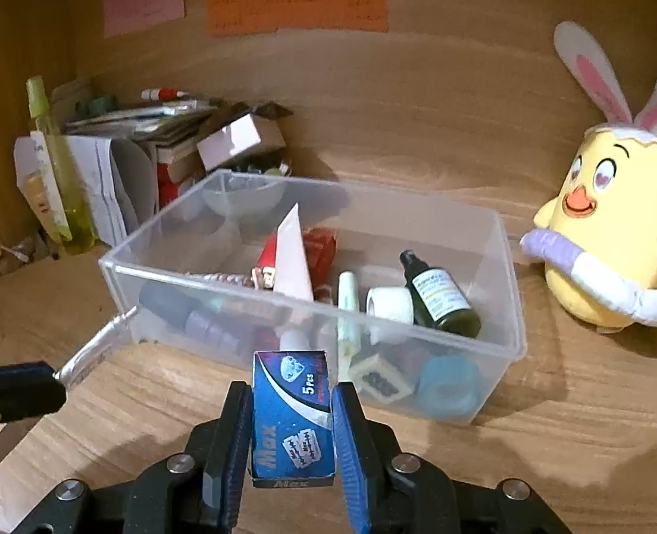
Prompt: In terms of distance from the camera, by what margin does the spot at [175, 400] exceed the spot at [377, 331]?
Response: 4 centimetres

Prompt: The spot at [365, 189] or the spot at [332, 57]: which one is farther away from the camera?
Response: The spot at [332, 57]

Prompt: How distant is the spot at [134, 250] from the spot at [377, 331]?
Response: 18 centimetres

Prompt: The spot at [241, 178] closer than the spot at [134, 250]? (yes/no)
Response: No

Prompt: what depth is the spot at [226, 80] at
Response: 39 centimetres

